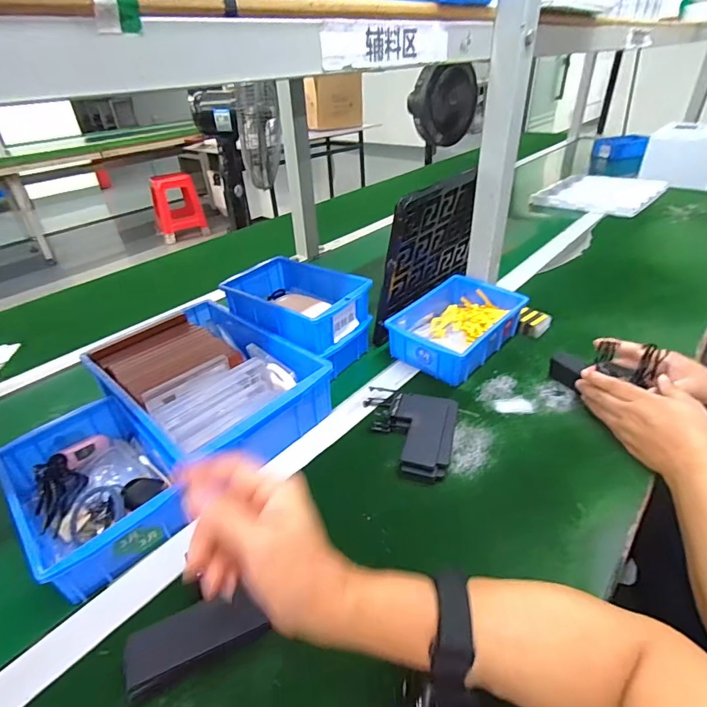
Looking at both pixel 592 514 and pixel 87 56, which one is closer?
pixel 87 56

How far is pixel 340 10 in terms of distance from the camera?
13.77 inches

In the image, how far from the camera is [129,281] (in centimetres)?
105.3

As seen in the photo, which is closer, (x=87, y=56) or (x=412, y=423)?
(x=87, y=56)

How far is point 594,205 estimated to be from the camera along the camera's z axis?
3.944 ft

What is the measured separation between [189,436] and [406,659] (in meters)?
0.289

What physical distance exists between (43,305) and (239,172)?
715mm

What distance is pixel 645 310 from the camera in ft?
2.504

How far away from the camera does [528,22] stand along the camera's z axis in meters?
0.512

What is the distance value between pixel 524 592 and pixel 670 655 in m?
0.087

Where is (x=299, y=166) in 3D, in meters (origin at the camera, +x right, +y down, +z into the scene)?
(-0.116, -0.401, 0.887)

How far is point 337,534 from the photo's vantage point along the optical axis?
0.415m

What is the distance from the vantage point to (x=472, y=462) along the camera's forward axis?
1.604 ft

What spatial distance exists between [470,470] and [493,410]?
0.352 feet

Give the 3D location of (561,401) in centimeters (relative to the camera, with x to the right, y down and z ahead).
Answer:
(27.4, 6.3, 56.5)

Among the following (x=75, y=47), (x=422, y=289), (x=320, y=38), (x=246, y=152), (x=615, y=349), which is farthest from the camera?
(x=246, y=152)

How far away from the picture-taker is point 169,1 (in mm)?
259

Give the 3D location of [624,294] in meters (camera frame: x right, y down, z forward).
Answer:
(0.515, -0.114, 0.811)

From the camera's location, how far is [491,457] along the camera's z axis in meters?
0.493

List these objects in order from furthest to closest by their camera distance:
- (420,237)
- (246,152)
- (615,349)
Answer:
(246,152)
(420,237)
(615,349)

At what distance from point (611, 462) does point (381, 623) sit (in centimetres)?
34.6

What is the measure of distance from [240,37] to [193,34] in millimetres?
36
